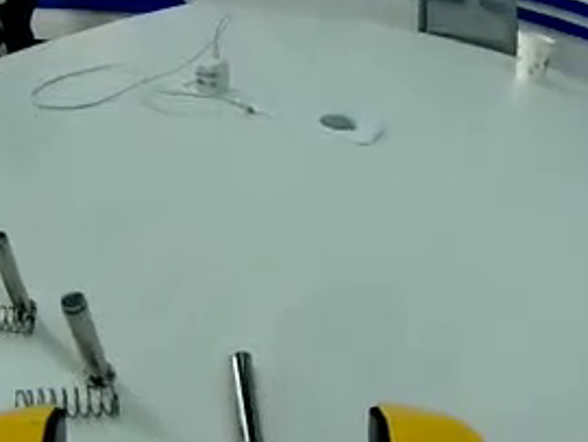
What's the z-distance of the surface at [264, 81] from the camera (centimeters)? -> 59.2 centimeters
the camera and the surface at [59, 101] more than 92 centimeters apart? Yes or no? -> no
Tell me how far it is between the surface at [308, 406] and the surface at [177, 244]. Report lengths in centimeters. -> 14.9 centimeters
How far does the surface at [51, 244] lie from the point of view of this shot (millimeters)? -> 294 millimeters
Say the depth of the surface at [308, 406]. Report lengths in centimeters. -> 21.2 centimeters
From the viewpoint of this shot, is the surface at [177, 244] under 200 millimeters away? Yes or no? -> no
